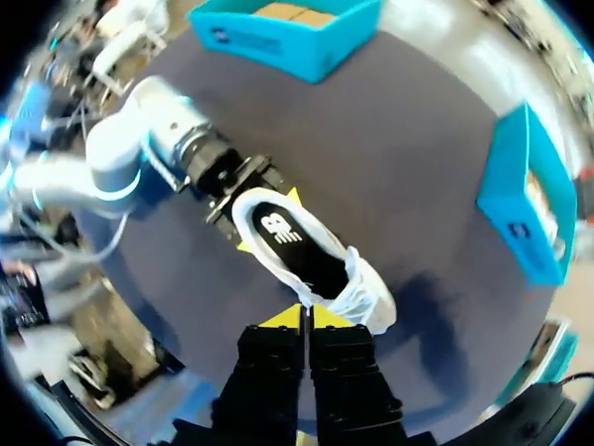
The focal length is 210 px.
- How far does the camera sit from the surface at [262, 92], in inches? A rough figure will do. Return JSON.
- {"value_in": 14}
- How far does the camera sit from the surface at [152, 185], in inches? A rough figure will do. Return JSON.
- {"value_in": 14}
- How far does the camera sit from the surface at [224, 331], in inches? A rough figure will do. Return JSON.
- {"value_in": 13}
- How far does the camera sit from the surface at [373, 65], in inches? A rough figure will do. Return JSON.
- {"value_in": 14}
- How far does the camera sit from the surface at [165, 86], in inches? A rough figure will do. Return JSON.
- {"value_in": 10}
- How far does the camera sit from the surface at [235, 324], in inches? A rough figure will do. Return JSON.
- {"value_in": 13}
